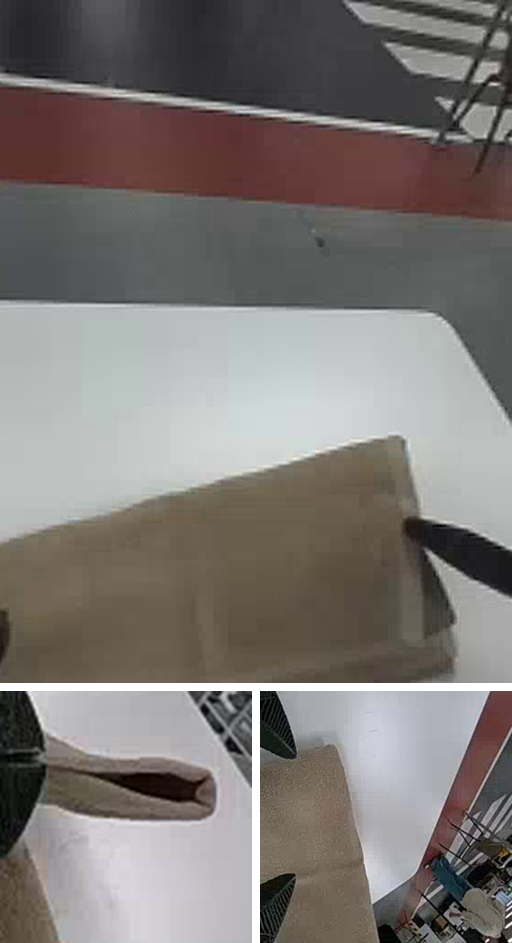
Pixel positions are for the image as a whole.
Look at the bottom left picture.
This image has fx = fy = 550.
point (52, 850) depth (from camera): 454 millimetres.
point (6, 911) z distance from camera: 373 millimetres.
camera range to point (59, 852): 457 millimetres.
